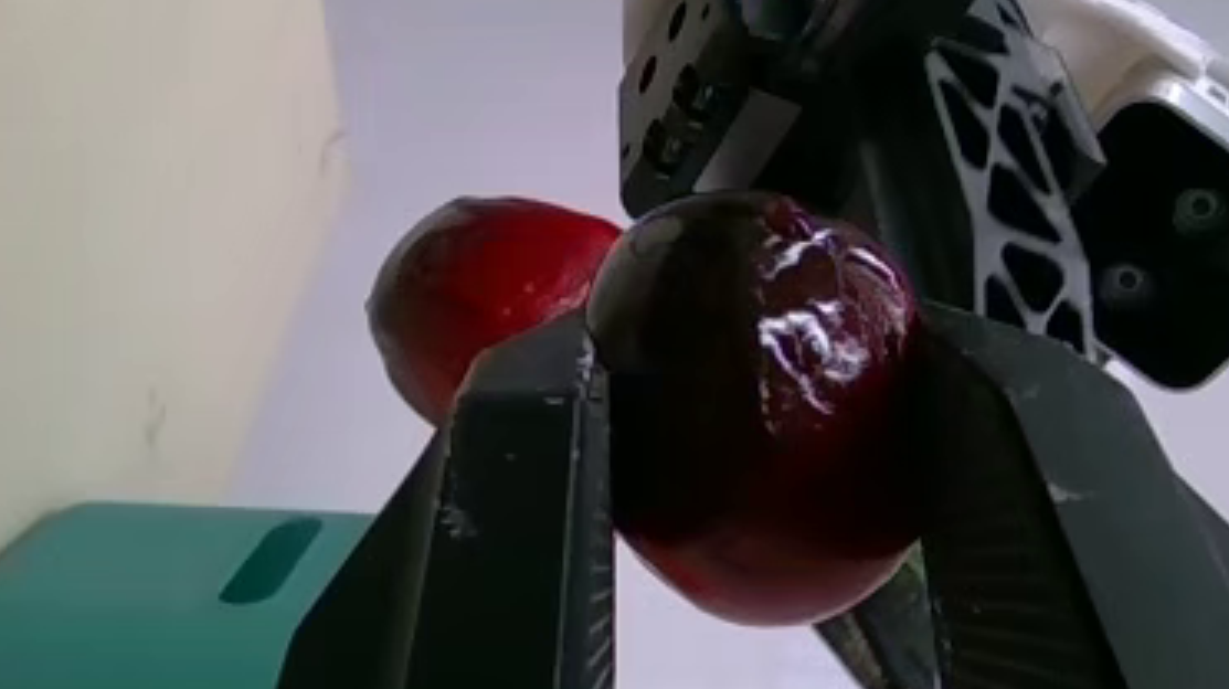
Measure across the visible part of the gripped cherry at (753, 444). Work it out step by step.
Actual size ≈ 3.2 cm
Opposite edges: (753, 193), (753, 624)
Size in the image = 624 - 193 = 431 px
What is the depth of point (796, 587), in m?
0.092
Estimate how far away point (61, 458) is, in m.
0.537
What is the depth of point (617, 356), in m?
0.092
